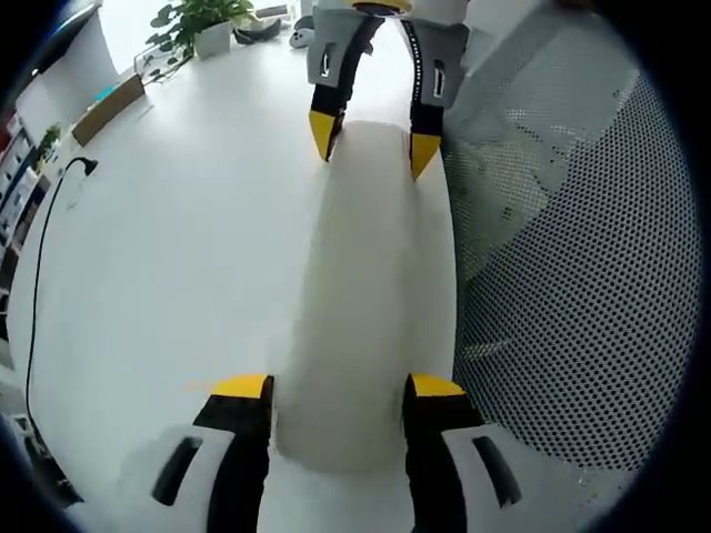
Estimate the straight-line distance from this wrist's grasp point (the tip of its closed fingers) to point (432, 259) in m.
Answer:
0.09

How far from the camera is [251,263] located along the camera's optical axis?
0.469 ft

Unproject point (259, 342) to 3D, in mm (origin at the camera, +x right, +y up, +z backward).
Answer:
(-50, -42, -123)

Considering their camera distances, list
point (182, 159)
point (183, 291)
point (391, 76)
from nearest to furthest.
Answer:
point (183, 291) → point (182, 159) → point (391, 76)

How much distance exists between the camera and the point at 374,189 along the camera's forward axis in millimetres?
138

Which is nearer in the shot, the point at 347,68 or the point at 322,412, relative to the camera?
the point at 322,412

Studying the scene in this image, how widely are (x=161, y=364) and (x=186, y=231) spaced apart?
0.10 metres

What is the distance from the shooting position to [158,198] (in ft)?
0.55

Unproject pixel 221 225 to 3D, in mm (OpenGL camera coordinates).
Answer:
(-92, 32, -154)

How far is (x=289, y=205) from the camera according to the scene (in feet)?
0.53

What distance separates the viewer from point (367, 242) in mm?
120

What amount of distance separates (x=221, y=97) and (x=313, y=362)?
1.290 feet

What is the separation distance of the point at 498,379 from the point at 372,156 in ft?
0.56

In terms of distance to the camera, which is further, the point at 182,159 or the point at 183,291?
the point at 182,159

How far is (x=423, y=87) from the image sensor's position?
11.1 centimetres

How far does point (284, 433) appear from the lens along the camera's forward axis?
0.08 m

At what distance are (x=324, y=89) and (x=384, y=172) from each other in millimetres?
76

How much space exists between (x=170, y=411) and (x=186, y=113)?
0.39m

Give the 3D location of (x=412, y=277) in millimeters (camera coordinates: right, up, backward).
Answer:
(34, -4, -118)

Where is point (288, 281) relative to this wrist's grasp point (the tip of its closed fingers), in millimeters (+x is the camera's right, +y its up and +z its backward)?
(-33, 43, -15)

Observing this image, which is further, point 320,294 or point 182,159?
point 182,159

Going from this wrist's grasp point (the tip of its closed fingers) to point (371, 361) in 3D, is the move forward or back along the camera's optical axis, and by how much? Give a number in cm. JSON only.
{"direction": "back", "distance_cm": 3.0}

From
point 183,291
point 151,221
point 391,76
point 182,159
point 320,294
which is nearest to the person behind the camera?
point 320,294

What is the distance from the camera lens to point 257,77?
0.932ft

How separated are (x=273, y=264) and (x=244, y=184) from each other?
3.17 inches

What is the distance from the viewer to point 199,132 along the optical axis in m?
0.21

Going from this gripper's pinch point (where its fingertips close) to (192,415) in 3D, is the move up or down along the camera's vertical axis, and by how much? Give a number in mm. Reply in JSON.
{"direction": "down", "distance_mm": 41}
